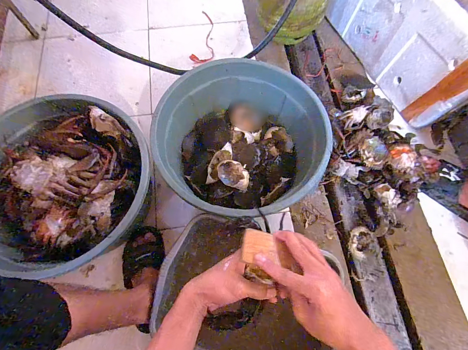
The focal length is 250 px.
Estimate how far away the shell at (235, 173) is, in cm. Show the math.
Opposite edges: (217, 175), (249, 175)
Actual span ≈ 8.6 cm
Span in the image = 249 − 217 = 32 px
Depth = focal length × actual span ÷ span in the image = 250 × 8.6 ÷ 32 = 67.2 cm
